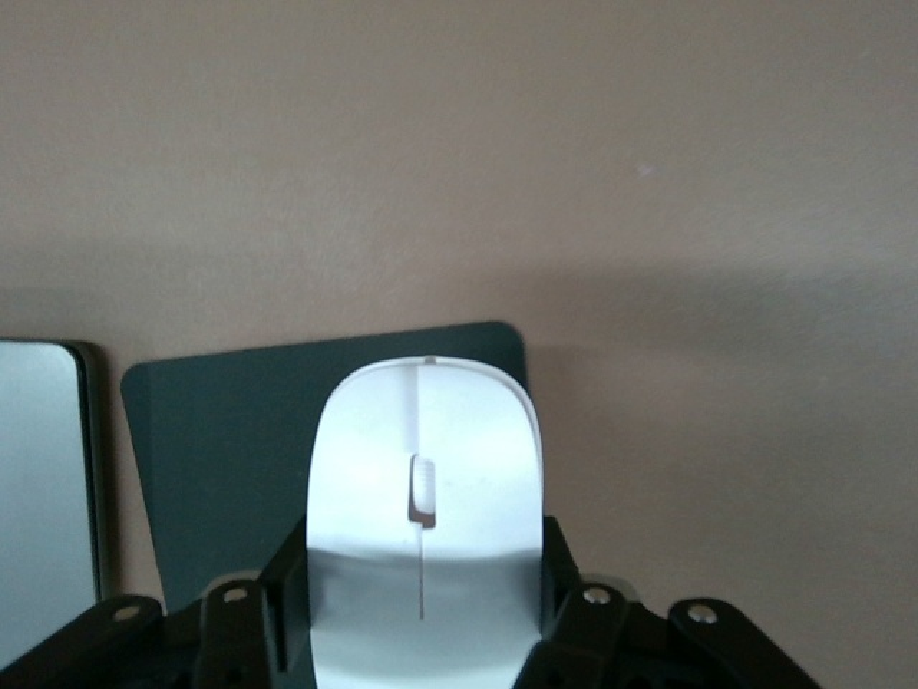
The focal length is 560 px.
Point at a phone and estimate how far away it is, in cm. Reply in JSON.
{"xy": [49, 429], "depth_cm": 21.6}
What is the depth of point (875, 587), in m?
0.217
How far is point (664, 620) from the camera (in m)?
0.113
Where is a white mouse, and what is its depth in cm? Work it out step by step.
Location: (425, 495)
Endpoints: (307, 522), (541, 522)
Size in the image = 541 - 307 = 234 px
Actual size ≈ 5.5 cm
Distance from the camera = focal length * actual size / size in the image = 560 * 5.5 / 234 = 13.2 cm
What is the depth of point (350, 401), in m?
0.131
